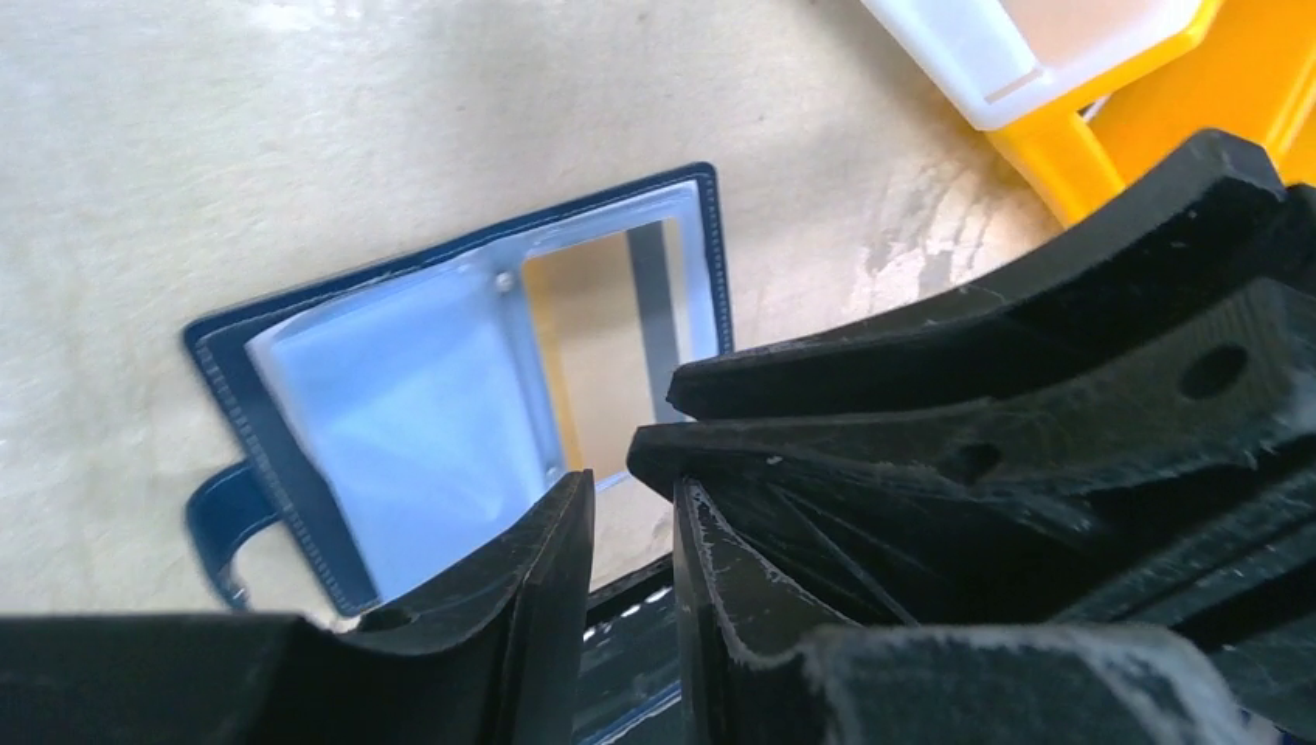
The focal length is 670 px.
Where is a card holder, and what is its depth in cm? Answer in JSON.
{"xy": [450, 376], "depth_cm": 19.2}
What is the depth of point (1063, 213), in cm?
30.9
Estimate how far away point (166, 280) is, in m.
0.155
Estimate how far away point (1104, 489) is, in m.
0.095
